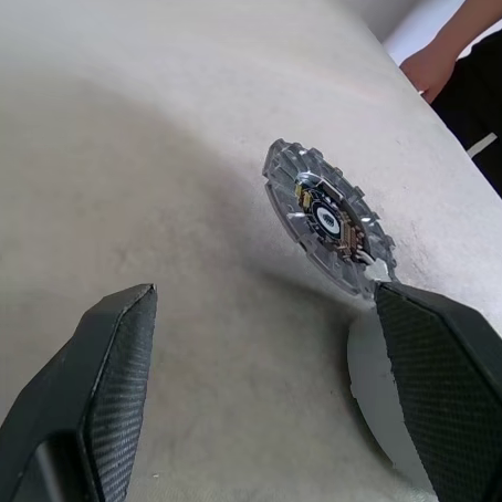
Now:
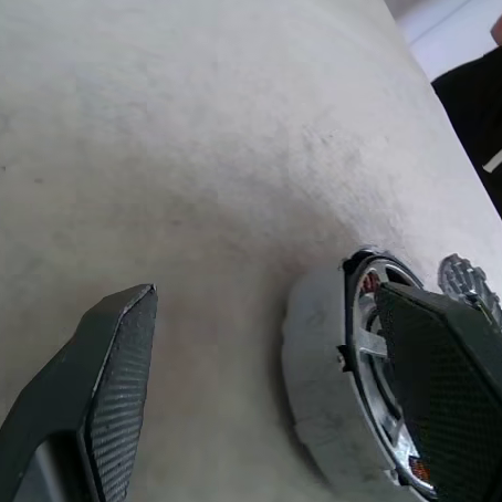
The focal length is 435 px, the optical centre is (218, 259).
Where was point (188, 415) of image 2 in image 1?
[275, 459]
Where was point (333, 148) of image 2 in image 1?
hidden
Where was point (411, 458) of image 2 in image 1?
hidden
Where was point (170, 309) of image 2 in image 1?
[249, 376]
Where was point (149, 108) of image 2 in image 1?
[208, 213]
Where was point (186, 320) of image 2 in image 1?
[262, 383]
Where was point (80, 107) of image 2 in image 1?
[160, 227]
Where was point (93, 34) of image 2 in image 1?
[159, 163]
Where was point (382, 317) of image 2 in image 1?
on the gripper
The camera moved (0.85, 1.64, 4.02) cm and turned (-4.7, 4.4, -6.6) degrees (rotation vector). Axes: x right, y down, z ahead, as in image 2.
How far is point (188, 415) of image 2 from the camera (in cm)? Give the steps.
In image 1: (275, 459)
Lens distortion: small
Corrected for the turn = (275, 459) rotated by (4.7, -4.4, 6.6) degrees = (220, 420)
Disparity in x = 220 - 188 = 32 px
Pixels from centre = 220 - 218 = 2 px
Depth = (focal length * move right - pixels from centre * move ahead) / disparity = (435 * 0.85 - 2 * 4.02) / 32 = (369.75 - 8.04) / 32 = 361.71 / 32 = 11.3 cm
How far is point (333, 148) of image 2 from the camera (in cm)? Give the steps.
In image 1: hidden, so can't triangulate
Depth by eye: about 25.9 cm
